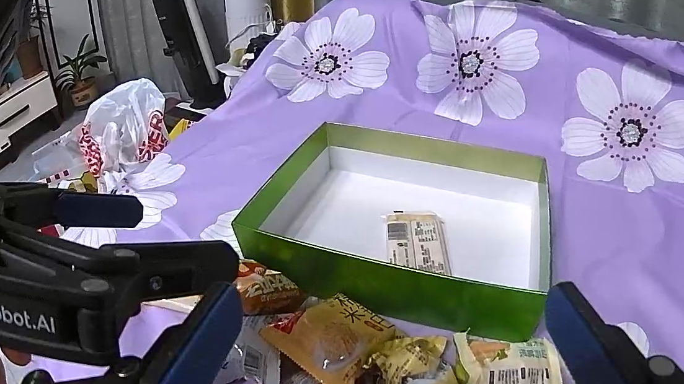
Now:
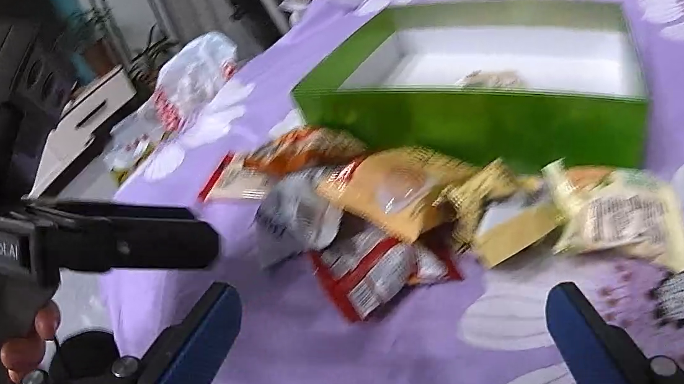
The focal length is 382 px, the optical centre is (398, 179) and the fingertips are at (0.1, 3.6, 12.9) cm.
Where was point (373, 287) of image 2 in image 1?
out of view
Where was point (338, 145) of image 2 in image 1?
[276, 291]
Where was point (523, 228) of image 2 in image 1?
out of view
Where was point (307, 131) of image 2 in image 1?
[248, 269]
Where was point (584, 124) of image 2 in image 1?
[492, 298]
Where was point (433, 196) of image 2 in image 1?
[363, 361]
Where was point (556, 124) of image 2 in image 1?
[468, 296]
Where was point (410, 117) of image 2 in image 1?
[340, 272]
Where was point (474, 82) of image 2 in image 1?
[396, 224]
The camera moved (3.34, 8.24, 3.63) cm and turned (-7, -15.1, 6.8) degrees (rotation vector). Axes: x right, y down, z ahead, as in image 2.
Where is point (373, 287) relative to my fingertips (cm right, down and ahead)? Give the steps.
Same point in image 1: out of view, so can't triangulate
Estimated depth ≈ 20.2 cm
Right of the camera ≈ -1.4 cm
Down from the camera ≈ 5.9 cm
Offset = (right, down, depth) − fingertips = (-1.4, 5.9, 20.2) − (0.1, 3.6, 12.9) = (-1.5, 2.3, 7.3) cm
Would closing now pinch that exact spot? no
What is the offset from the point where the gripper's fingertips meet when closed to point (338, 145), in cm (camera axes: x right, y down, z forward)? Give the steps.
Same point in image 1: (276, 291)
Lens distortion: too large to triangulate
Estimated depth ≈ 27.0 cm
Right of the camera = (x − centre x) × depth ÷ focal length = (338 − 398) × 27.0 ÷ 382 = -4.2 cm
Down from the camera = (y − centre y) × depth ÷ focal length = (145 − 179) × 27.0 ÷ 382 = -2.4 cm
Offset = (right, down, depth) − fingertips = (-4.2, -2.4, 27.0) − (0.1, 3.6, 12.9) = (-4.3, -6.0, 14.1) cm
Would closing now pinch that exact spot? no
